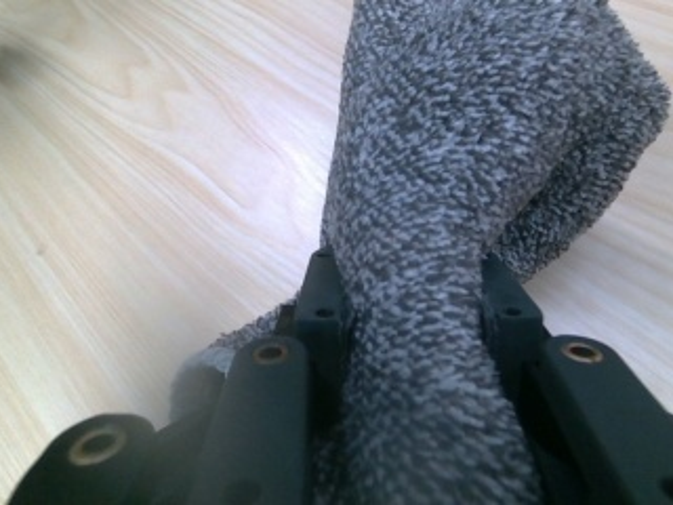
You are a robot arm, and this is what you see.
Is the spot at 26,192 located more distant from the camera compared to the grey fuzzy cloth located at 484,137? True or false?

true

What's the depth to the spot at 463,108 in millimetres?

83 mm

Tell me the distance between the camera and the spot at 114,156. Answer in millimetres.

242 mm

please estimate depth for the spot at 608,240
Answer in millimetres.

154 mm

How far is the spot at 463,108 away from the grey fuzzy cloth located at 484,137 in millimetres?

7 mm

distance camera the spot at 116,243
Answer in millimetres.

220 mm

